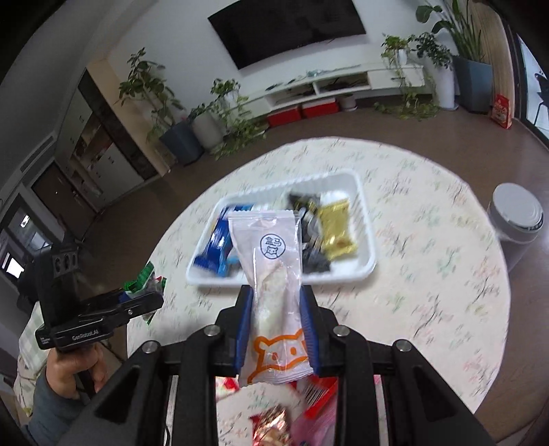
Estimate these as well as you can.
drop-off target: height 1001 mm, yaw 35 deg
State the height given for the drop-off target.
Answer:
1001 mm
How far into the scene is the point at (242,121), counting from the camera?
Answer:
Seen from the camera, the point at (242,121) lies at a depth of 1824 mm.
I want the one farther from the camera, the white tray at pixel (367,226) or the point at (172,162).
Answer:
Of the white tray at pixel (367,226) and the point at (172,162), the one sitting further away is the point at (172,162).
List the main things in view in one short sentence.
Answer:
A gripper holds a packet above a table with a tray of packets and more loose packets, with potted plants, a wall-mounted screen and a person's hand on a handheld device also in view.
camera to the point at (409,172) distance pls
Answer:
From the viewpoint of this photo, the point at (409,172) is 296 mm away.
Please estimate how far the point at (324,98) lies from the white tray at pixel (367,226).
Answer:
The Euclidean distance from the point at (324,98) to the white tray at pixel (367,226) measures 1944 mm.
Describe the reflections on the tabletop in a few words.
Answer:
Many small, bright glints of light
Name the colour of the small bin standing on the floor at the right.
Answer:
Grey
